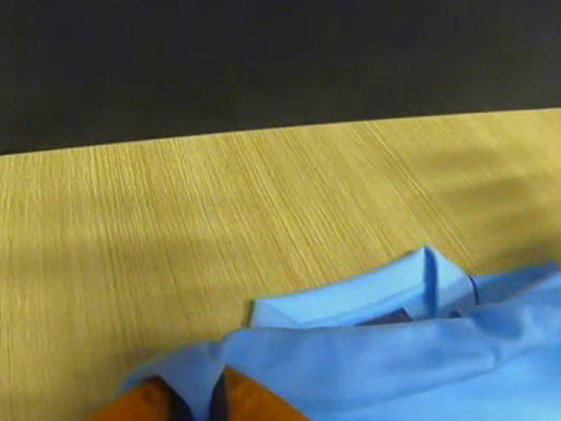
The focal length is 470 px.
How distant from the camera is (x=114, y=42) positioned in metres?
0.278

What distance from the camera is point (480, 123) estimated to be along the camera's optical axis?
0.501 m

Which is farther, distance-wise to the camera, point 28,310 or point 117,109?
point 117,109

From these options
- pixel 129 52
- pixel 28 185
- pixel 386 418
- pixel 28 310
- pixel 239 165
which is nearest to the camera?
pixel 386 418

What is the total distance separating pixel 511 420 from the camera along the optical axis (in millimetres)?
209

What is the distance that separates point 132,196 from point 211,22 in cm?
16.1

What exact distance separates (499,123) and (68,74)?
1.556ft

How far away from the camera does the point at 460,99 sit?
449 millimetres

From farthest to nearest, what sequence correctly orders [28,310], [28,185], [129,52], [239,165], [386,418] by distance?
[239,165], [28,185], [129,52], [28,310], [386,418]

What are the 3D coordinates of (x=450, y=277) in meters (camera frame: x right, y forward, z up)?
(0.126, 0.321, -0.056)

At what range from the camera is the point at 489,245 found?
1.203ft

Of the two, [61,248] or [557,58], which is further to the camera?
[557,58]

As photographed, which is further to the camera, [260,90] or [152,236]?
[260,90]

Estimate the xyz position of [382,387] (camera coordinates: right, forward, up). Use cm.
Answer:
(4.4, 17.6, -8.2)

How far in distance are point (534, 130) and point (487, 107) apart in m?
0.096

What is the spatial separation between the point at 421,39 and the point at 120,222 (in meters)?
0.290

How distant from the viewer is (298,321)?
284mm

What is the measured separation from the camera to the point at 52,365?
0.762ft

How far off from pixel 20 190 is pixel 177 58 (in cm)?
17.1

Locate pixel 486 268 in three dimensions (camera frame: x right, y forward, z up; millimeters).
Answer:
(169, 348, -55)

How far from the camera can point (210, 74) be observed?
330 millimetres

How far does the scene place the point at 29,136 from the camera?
0.333 meters

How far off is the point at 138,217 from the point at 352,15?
23.2 centimetres
